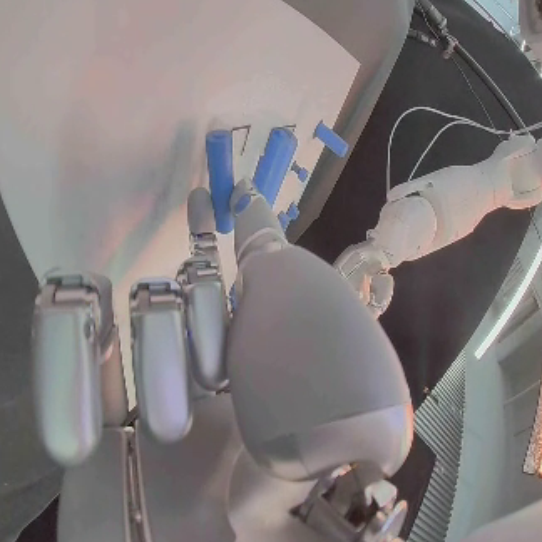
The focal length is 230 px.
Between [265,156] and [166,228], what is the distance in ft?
0.276

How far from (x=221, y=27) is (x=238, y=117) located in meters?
0.054

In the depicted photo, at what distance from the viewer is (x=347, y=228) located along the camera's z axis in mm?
839

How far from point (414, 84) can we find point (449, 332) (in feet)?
2.950

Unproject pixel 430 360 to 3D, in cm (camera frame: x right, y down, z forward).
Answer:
(83.5, 37.7, 99.0)

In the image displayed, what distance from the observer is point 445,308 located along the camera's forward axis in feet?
2.918

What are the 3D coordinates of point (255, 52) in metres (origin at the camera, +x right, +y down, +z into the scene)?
(-0.008, -0.106, 0.112)

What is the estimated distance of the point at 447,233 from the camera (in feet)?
1.137

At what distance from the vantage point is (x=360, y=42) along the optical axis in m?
0.231

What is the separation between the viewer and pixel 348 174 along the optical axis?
762 mm

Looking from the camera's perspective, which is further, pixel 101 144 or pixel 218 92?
pixel 218 92

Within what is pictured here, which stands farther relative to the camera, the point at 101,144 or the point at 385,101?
the point at 385,101

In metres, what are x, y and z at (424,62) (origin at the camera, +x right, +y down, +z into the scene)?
(0.487, -0.501, 0.491)

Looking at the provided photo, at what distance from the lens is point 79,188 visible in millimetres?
72

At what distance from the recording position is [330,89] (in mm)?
233

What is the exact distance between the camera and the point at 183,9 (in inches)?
2.53

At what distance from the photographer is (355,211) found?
79.9 centimetres

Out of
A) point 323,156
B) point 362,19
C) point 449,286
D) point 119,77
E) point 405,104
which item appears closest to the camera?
point 119,77

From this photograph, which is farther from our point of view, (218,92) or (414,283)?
(414,283)

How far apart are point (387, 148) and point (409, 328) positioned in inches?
28.12

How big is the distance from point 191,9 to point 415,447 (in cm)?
148.3

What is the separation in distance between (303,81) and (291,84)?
0.80 inches

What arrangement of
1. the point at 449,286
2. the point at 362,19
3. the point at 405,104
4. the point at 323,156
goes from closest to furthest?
the point at 362,19
the point at 323,156
the point at 405,104
the point at 449,286
